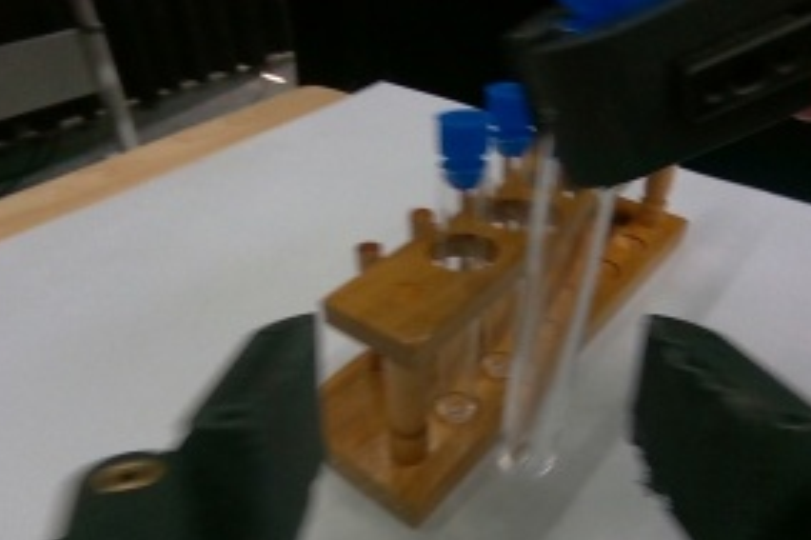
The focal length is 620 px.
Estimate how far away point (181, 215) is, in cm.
38.2
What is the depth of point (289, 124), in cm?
48.8
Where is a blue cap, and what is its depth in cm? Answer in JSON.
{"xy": [466, 121], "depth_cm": 17.7}
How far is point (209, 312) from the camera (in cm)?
31.0
